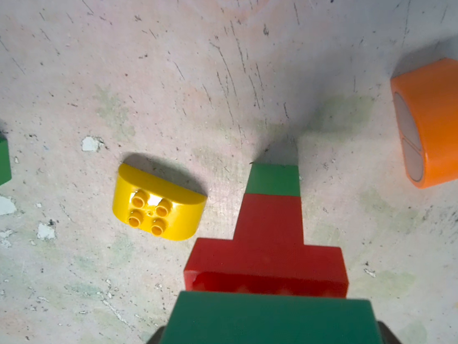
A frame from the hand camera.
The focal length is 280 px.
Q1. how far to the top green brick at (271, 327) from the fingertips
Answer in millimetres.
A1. roughly 22 millimetres

